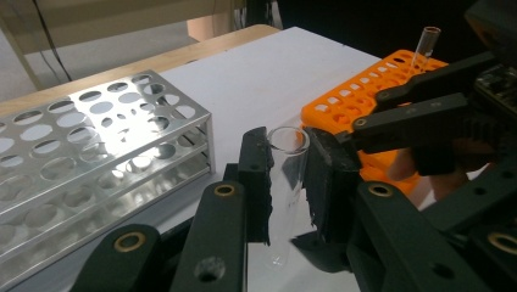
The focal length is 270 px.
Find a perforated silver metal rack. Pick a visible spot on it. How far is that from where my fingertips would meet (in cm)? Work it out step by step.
Where the fingertips would meet: pixel (282, 150), depth ≈ 11.2 cm
Perforated silver metal rack: pixel (105, 149), depth ≈ 18.3 cm
Ahead = object depth − fingertip depth = 18.3 − 11.2 = 7.1 cm
Right of the fingertips ≈ -11.6 cm
Down from the fingertips ≈ 0.0 cm
Distance = √(ahead² + right² + down²) = √(7.1² + (-11.6)² + 0.0²) = 13.6 cm
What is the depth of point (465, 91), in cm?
12.5
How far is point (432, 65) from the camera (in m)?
0.353
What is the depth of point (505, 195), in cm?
8.0
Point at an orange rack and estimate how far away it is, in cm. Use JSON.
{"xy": [329, 114], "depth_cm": 26.4}
